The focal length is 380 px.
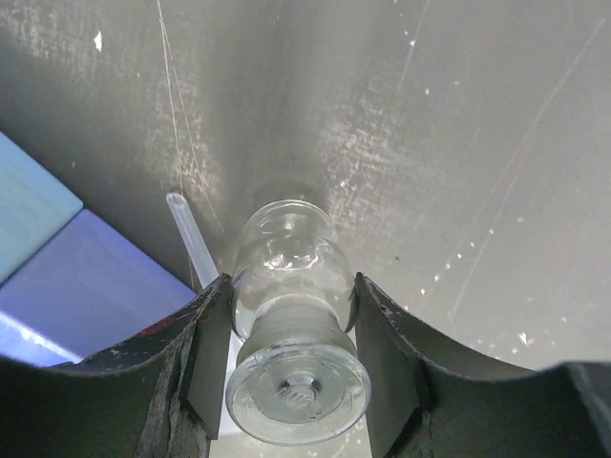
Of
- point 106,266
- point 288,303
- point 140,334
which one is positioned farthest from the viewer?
point 106,266

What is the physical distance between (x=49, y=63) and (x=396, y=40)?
0.446 ft

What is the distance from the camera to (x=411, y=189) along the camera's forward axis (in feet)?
0.594

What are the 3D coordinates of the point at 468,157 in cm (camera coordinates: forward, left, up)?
(17.6, -7.7, 3.5)

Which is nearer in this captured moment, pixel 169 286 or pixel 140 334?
pixel 140 334

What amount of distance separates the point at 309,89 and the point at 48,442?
145 millimetres

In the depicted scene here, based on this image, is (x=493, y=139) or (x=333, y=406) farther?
(x=493, y=139)

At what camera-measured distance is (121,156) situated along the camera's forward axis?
0.160 m

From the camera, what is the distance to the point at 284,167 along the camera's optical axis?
169mm

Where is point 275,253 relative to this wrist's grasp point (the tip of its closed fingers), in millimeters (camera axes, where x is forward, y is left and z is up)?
(-15, 7, 13)

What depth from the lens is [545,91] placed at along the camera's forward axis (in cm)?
16.6

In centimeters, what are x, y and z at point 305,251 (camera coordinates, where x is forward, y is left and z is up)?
(13.4, 0.0, -0.7)

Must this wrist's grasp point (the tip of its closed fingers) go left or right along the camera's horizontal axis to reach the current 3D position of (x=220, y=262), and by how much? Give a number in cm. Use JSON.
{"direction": "left", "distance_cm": 3.9}

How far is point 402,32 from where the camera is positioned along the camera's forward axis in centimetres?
14.9

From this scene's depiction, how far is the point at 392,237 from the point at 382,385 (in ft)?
0.358

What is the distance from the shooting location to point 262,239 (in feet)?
0.482

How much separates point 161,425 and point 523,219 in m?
0.195

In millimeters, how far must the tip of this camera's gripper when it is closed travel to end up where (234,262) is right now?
51

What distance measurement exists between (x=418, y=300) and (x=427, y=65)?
0.123 m

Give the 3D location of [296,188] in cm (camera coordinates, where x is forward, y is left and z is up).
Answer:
(17.5, 0.4, 2.0)

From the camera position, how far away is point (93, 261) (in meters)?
0.143

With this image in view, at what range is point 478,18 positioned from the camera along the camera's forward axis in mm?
150

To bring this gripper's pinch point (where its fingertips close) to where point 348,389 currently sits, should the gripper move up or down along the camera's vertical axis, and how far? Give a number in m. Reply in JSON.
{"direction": "down", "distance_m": 0.023}

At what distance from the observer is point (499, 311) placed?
22.3 centimetres

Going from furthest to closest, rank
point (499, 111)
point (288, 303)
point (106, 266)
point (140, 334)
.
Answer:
point (499, 111), point (106, 266), point (288, 303), point (140, 334)

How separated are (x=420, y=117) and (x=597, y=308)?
17.6cm

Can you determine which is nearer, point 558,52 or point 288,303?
point 288,303
